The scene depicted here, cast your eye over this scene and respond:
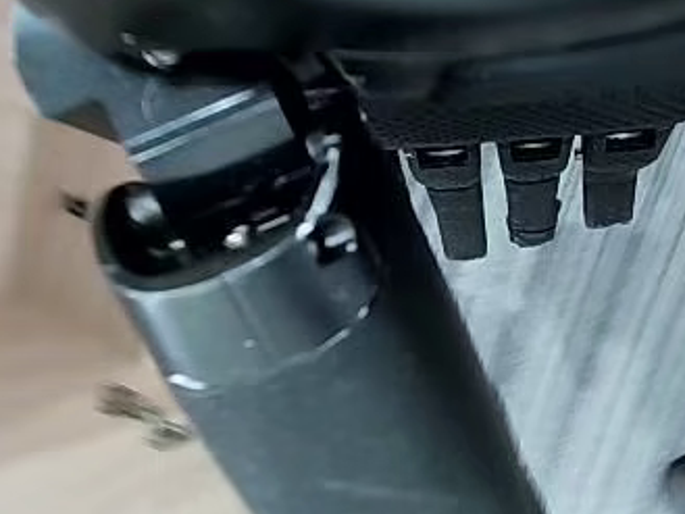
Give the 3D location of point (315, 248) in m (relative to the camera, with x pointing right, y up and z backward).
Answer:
(-0.003, 0.001, -0.065)

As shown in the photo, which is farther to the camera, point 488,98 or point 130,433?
point 130,433

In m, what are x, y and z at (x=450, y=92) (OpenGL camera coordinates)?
(0.012, 0.017, -0.067)

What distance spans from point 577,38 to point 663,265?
552 mm

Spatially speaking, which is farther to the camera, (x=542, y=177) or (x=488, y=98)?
(x=542, y=177)

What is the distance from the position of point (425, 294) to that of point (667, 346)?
1.803ft

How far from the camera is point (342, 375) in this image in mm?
71

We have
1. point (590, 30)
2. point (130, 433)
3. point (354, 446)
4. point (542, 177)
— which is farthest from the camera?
point (130, 433)

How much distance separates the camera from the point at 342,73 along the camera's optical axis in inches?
2.55

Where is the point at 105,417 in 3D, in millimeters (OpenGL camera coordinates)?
(-198, -138, -570)

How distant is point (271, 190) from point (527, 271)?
56.1 centimetres

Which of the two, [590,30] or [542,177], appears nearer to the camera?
[590,30]

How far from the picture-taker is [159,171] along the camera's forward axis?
6.9 cm

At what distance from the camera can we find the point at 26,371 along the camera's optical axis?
0.606 metres

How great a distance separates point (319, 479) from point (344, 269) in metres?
0.028

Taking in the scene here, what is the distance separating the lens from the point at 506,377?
0.611 metres

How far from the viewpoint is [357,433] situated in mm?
74

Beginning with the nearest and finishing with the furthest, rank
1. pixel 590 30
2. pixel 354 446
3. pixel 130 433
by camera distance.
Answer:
1. pixel 590 30
2. pixel 354 446
3. pixel 130 433

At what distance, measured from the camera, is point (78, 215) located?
27.95 inches

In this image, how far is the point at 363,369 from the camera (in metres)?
0.071

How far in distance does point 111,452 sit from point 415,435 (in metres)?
0.518

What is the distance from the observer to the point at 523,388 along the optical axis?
1.978ft

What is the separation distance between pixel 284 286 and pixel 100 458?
518 millimetres
